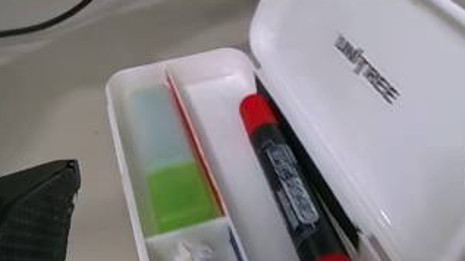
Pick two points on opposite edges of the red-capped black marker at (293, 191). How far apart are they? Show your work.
Real span ≈ 1.4 cm
Edges: (276, 201), (309, 184)
Span in pixels = √((309 − 276)² + (201 − 184)²) = 37 px
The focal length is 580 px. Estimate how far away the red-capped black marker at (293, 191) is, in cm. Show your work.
Depth = focal length × real span ÷ span in pixels = 580 × 1.4 ÷ 37 = 21.9 cm
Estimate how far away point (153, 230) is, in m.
0.233
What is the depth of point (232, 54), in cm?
31.9
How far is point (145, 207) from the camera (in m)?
0.245
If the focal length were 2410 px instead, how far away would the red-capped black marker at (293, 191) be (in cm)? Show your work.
Depth = focal length × real span ÷ span in pixels = 2410 × 1.4 ÷ 37 = 91.2 cm
